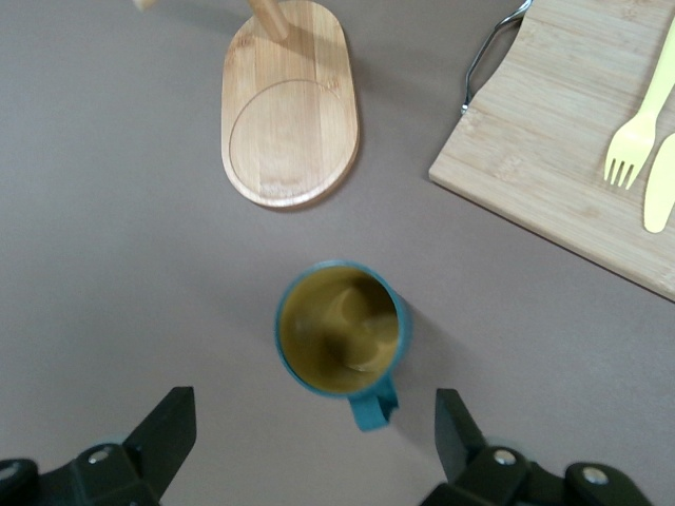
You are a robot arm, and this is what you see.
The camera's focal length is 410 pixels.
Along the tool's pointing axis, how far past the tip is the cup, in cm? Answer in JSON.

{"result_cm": 18.0}

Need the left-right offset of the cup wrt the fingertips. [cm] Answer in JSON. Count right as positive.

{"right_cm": 1.2}

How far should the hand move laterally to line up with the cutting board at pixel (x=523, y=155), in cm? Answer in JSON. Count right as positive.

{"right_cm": 15.3}

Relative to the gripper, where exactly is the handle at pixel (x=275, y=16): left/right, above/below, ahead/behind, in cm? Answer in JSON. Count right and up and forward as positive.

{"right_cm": -5.1, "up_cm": 26.7, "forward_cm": 23.7}

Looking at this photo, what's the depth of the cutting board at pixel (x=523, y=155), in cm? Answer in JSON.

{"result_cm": 31.8}

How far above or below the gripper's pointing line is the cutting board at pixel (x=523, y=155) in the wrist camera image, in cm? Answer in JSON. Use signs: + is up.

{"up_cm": 12.8}

